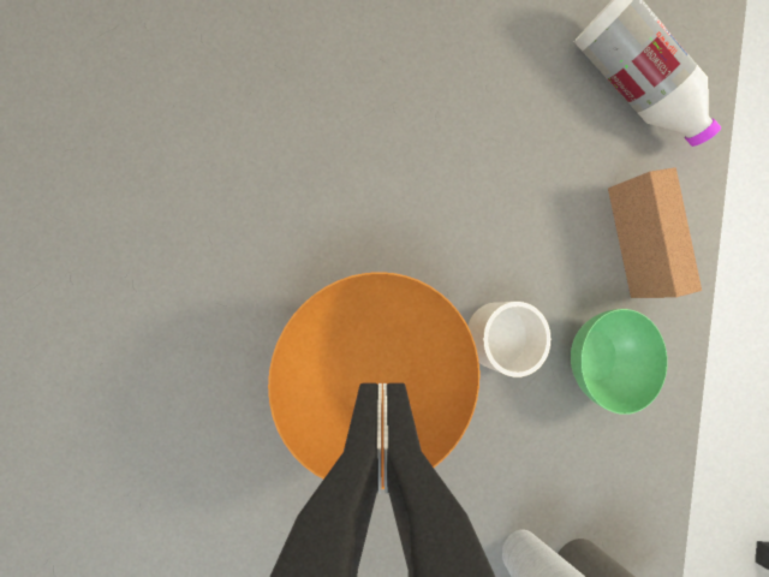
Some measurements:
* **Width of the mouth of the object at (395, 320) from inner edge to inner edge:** 173 mm
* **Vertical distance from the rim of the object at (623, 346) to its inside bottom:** 39 mm
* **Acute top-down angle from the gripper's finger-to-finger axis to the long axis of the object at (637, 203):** 79°
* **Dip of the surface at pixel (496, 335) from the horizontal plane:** 0°
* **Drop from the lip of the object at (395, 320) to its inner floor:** 65 mm
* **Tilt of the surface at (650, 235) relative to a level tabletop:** 90°
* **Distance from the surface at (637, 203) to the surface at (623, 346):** 171 mm
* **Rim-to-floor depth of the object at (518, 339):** 33 mm
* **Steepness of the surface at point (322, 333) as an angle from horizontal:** 40°
